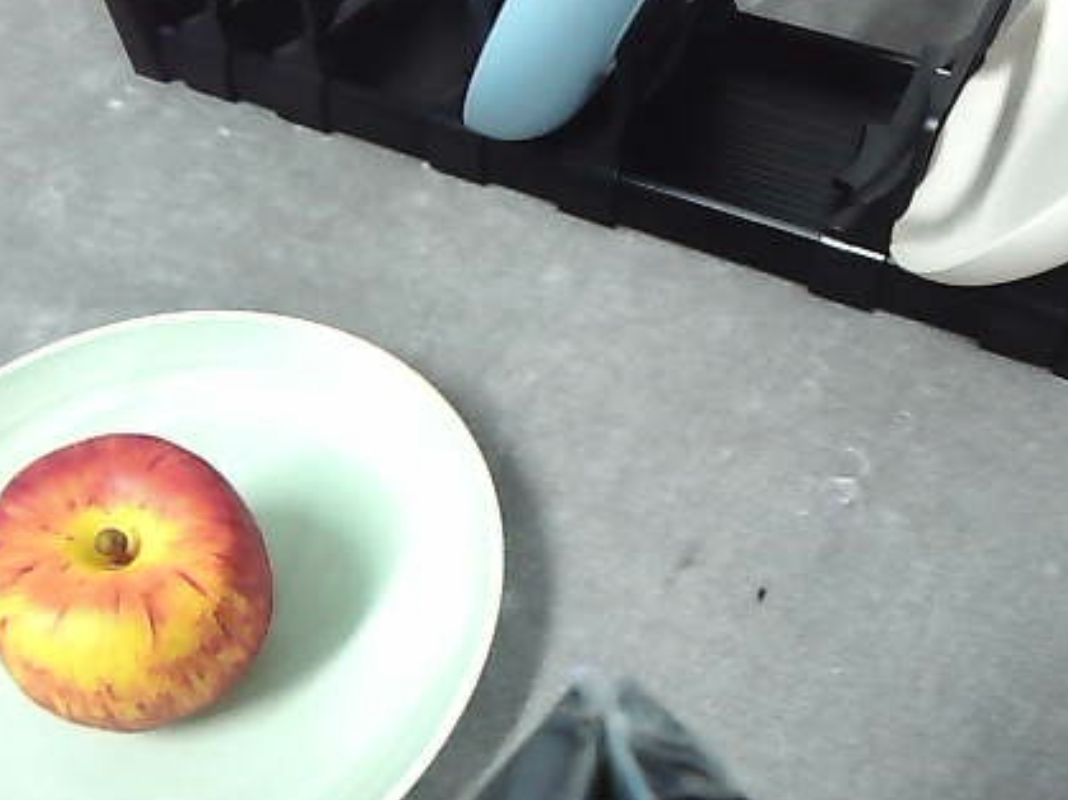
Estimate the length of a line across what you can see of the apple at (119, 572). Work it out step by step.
Physical span ≈ 7.3 cm
Edge pixels: (69, 447), (178, 719)
Apparent span = sqrt((178 - 69)^2 + (719 - 447)^2) = 293 px
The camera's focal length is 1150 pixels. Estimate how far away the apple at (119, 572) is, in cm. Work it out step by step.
Distance = focal length * physical span / apparent span = 1150 * 7.3 / 293 = 28.7 cm
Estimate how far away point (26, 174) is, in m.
0.447
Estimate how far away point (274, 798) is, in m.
0.307
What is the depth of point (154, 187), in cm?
44.2
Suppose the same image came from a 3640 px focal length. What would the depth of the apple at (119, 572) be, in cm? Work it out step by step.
Distance = focal length * physical span / apparent span = 3640 * 7.3 / 293 = 90.7 cm
